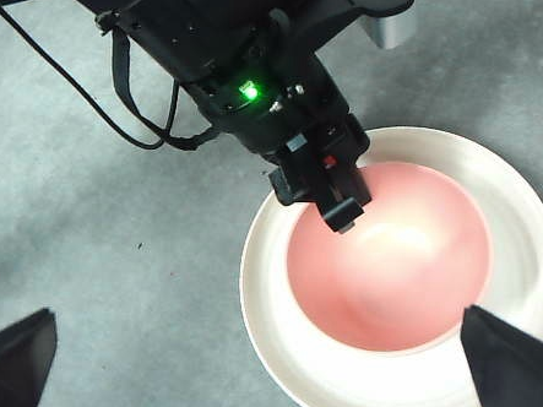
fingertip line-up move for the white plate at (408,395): 9.0 centimeters right, 16.4 centimeters down
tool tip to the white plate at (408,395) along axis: 16.4 centimeters
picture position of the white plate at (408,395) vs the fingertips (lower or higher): lower
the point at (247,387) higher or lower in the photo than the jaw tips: lower
